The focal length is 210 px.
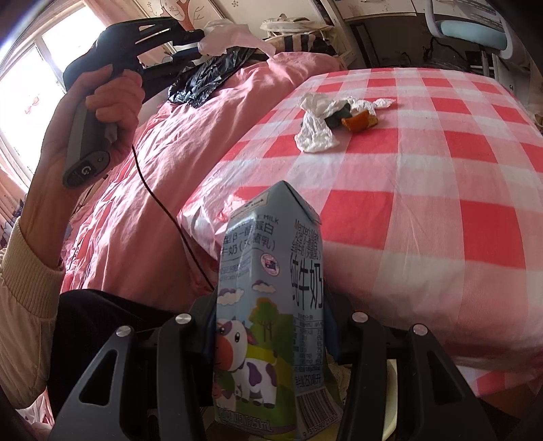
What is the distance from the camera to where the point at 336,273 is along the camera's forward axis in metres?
0.128

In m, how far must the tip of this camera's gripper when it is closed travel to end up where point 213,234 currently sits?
0.109

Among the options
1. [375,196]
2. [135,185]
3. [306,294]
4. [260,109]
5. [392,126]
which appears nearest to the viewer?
[306,294]

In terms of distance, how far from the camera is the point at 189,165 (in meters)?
0.332

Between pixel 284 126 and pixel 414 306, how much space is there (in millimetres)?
306

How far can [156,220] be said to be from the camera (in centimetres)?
29.2

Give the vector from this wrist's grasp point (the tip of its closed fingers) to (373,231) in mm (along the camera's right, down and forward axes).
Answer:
(69, -34, 3)

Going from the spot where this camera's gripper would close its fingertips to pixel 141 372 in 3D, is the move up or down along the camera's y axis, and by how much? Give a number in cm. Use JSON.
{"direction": "down", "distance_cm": 2.1}

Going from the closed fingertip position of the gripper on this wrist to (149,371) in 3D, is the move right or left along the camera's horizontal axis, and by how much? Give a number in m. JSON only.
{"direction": "left", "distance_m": 0.051}

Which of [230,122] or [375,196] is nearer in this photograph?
[375,196]

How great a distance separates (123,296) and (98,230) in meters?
0.315

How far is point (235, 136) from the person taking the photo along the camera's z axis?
36.1 centimetres

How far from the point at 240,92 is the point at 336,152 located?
40.0 centimetres

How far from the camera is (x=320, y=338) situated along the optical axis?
3.23 inches

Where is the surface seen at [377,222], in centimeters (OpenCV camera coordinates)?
(7.5, -0.4, 13.5)

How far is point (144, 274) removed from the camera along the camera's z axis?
26.7 centimetres

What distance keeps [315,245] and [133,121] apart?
6.78 inches

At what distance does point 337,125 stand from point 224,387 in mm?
272

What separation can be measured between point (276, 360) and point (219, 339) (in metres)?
0.025

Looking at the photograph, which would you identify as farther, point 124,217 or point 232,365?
point 124,217

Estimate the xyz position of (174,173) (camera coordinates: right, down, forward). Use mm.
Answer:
(-165, -93, 323)

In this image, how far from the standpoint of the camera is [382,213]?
13.7 centimetres

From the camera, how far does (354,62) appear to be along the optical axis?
0.800m

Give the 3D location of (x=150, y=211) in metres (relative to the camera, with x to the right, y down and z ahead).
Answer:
(-0.191, -0.026, 0.292)

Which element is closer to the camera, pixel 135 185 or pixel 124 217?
pixel 124 217

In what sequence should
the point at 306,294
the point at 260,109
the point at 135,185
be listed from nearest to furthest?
1. the point at 306,294
2. the point at 135,185
3. the point at 260,109

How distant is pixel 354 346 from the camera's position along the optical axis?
0.065m
